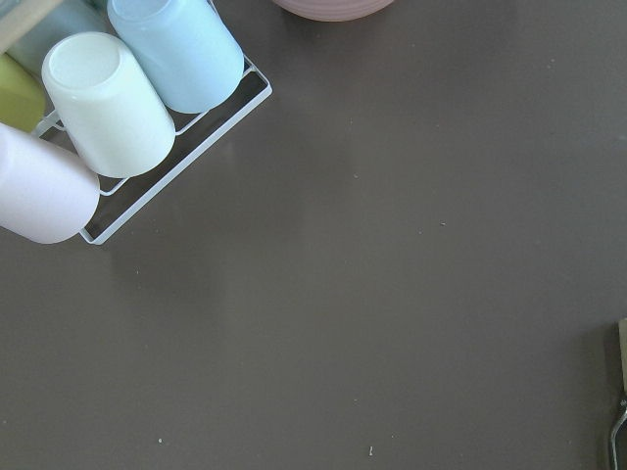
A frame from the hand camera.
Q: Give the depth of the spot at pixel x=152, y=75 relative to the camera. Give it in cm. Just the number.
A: 31.6
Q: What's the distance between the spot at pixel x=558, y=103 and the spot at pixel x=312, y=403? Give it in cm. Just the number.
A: 34.7
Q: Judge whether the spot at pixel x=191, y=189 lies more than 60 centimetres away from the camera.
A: no
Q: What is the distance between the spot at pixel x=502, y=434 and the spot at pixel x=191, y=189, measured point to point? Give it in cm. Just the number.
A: 34.7
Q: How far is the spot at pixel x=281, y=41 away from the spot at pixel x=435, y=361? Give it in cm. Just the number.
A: 32.9
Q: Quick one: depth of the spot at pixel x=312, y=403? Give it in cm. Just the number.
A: 39.5
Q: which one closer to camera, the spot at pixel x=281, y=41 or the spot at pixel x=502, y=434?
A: spot at pixel x=502, y=434
